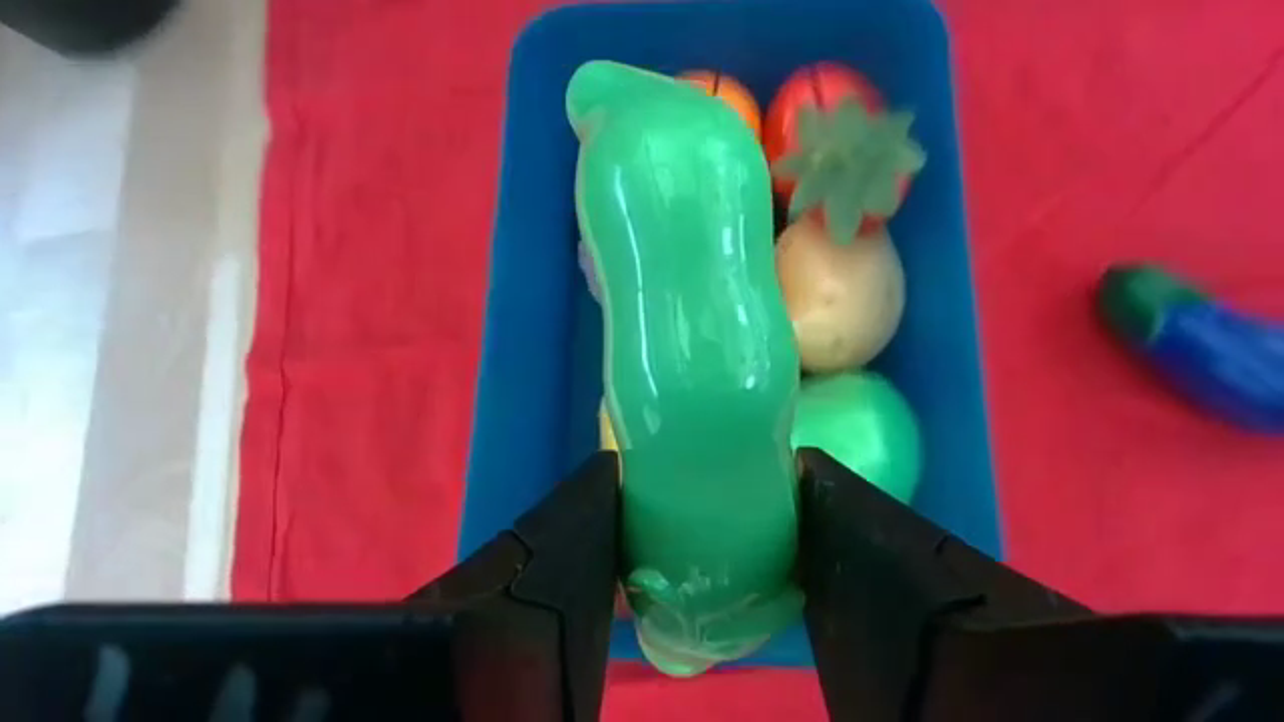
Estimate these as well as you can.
1. Imagine arms parked at each side of the frame. Which arm, left or right, would need to stretch more to reach the eggplant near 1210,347?
left
2. Measuring sideways from the eggplant, which edge of the frame, right or left, could a ruler reach only in the longest distance?
left
3. Which edge of the photo, right or left, is the red cloth near 1120,91 nearer to?
right
